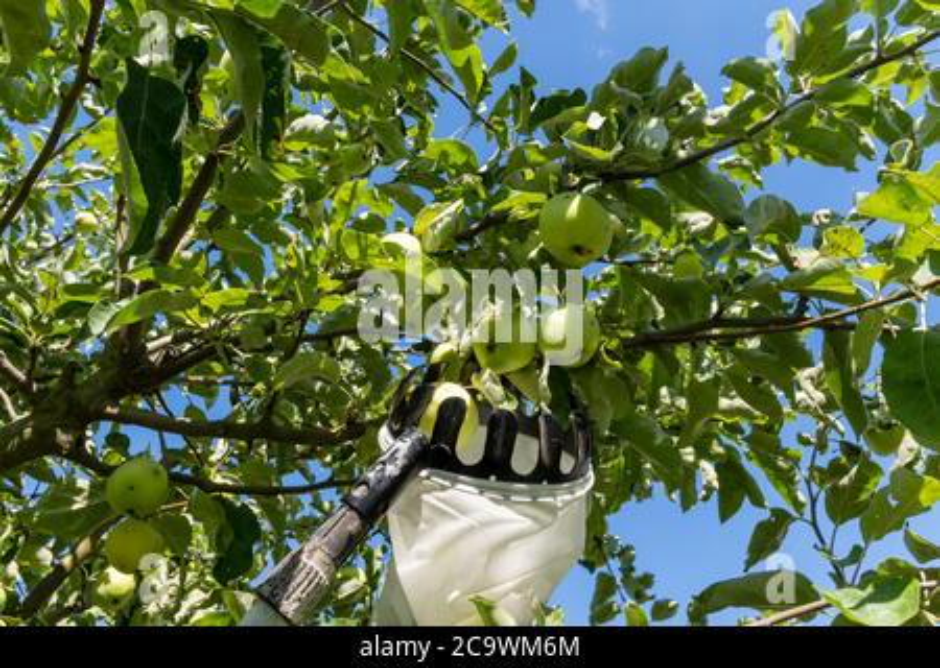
[request] I'm curious how wide the green apple near (575, 228) is. Give it in cm. A rough figure will do. Digits only.
[reply] 6
[request] 12 cm: is the white fabric collecting bag near (479, 547) wider than that?
[reply] Yes
[request] How far off is the green apple near (575, 228) from whoever took this picture? Give it in cm. A rough figure will do. Digits only.
[reply] 124
[request] The green apple near (575, 228) is how far from the fruit picker tool near (393, 474)? Give it in cm. A rough figure will do. Digits only.
[reply] 32
